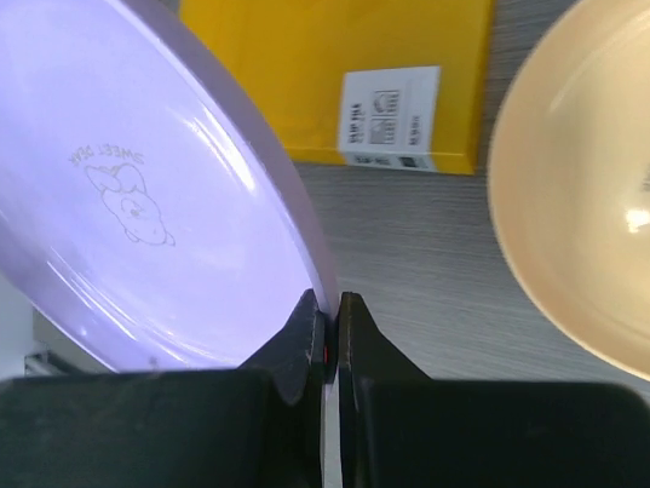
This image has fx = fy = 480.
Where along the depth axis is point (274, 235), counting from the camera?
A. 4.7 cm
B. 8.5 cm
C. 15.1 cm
C.
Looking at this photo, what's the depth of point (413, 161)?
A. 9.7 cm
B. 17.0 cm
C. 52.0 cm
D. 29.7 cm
D.
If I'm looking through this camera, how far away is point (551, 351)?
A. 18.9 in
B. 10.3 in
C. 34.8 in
B.
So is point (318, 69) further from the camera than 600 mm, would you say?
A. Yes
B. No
B.
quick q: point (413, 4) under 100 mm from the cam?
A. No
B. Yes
A.
